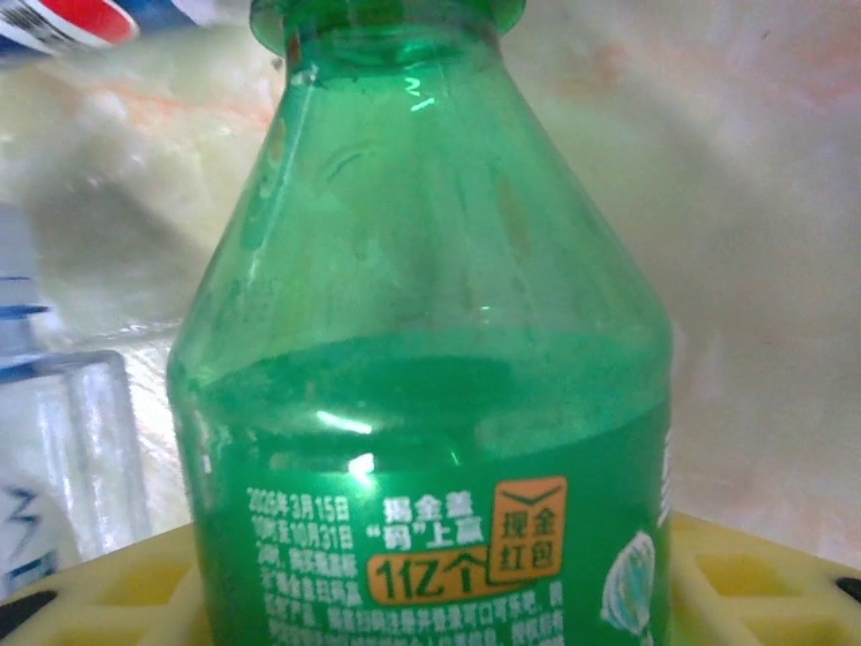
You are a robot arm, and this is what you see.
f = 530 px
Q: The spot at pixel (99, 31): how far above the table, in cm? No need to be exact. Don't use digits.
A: Three centimetres.
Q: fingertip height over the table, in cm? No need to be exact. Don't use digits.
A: Two centimetres.
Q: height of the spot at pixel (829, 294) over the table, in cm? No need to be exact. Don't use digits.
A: Zero centimetres.
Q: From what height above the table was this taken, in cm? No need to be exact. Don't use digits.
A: Eleven centimetres.
